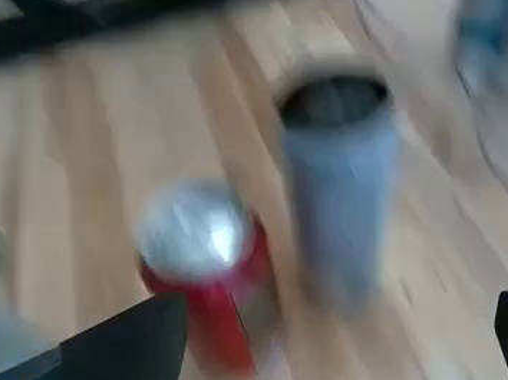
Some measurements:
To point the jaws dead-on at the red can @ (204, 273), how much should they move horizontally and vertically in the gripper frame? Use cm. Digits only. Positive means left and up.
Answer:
[5.4, -3.5]
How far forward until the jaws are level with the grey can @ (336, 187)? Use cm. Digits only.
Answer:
11.9
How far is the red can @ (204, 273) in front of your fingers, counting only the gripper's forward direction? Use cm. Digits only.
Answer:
9.4
